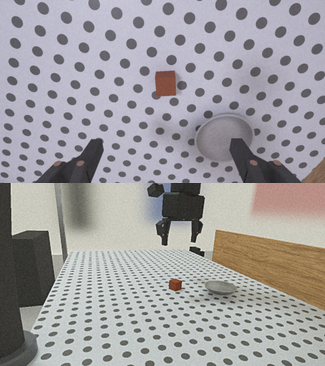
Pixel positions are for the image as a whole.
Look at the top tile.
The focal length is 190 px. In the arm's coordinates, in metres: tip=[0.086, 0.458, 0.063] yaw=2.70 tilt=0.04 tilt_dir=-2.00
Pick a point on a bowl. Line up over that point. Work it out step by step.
Bowl: at (221, 136)
Spot straight below the gripper: (165, 90)
Error right in the picture ≈ 0.087 m
Error up in the picture ≈ -0.089 m
Picture right, in the arm's axes = (cos(yaw), sin(yaw)) = (cos(2.70), sin(2.70)) = (-0.904, 0.427)
Picture up, in the arm's axes = (-sin(yaw), cos(yaw)) = (-0.427, -0.904)
Move = error right * picture right + error up * picture up = 0.087 * (-0.904, 0.427) + (-0.089) * (-0.427, -0.904) = (-0.041, 0.118) m
New position = tip + move = (0.086, 0.458) + (-0.041, 0.118) = (0.045, 0.576) m
Length of the move = sqrt((-0.041)^2 + 0.118^2) = 0.125 m
Lined up already (within 0.02 m)? 0.125 >= 0.02, so no
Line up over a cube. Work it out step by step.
Cube: at (165, 83)
Spot straight below the gripper: (165, 90)
Error right in the picture ≈ -0.001 m
Error up in the picture ≈ 0.011 m
Picture right, in the arm's axes = (cos(yaw), sin(yaw)) = (cos(2.70), sin(2.70)) = (-0.904, 0.427)
Picture up, in the arm's axes = (-sin(yaw), cos(yaw)) = (-0.427, -0.904)
Move = error right * picture right + error up * picture up = -0.001 * (-0.904, 0.427) + 0.011 * (-0.427, -0.904) = (-0.004, -0.010) m
New position = tip + move = (0.086, 0.458) + (-0.004, -0.010) = (0.082, 0.448) m
Length of the move = sqrt((-0.004)^2 + (-0.010)^2) = 0.011 m
Lined up already (within 0.02 m)? 0.011 < 0.02, so yes
